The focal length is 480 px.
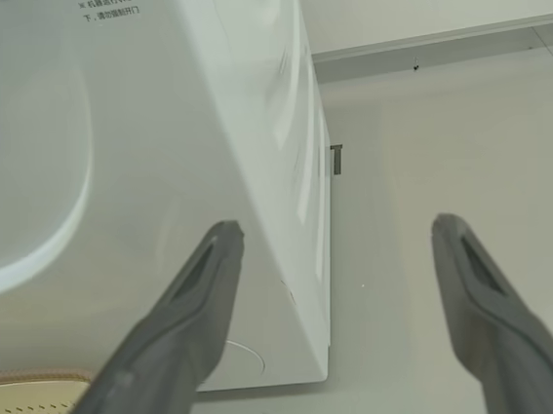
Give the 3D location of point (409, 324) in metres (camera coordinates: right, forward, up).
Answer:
(0.146, 0.535, -0.130)

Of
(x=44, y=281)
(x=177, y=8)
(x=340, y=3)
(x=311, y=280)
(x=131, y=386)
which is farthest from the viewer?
(x=340, y=3)

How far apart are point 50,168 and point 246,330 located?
198 mm

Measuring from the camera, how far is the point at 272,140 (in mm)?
371

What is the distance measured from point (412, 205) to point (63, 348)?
1.444 feet

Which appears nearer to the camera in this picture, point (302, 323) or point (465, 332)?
point (465, 332)

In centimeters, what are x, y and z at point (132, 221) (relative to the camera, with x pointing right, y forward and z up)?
(-9.4, 33.4, -0.9)

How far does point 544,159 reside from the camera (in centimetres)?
65.4

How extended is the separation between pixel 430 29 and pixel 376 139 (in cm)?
24.8

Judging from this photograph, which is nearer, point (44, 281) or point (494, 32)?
point (44, 281)

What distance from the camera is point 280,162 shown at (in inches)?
15.08

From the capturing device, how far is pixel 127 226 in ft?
1.11

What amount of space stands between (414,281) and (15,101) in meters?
0.44

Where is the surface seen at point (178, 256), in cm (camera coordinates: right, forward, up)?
(-6.8, 35.7, -3.4)

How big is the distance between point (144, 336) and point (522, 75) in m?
0.89

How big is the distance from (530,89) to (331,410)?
0.62 metres

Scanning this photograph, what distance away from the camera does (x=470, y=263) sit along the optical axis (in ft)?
0.30

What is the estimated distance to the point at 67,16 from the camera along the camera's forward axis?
234 millimetres

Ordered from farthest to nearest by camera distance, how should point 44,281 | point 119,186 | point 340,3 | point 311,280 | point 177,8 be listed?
point 340,3 → point 311,280 → point 44,281 → point 119,186 → point 177,8

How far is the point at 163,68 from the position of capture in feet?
0.82

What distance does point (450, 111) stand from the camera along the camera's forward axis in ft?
2.57

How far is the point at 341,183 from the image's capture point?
28.51 inches

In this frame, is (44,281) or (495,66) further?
(495,66)
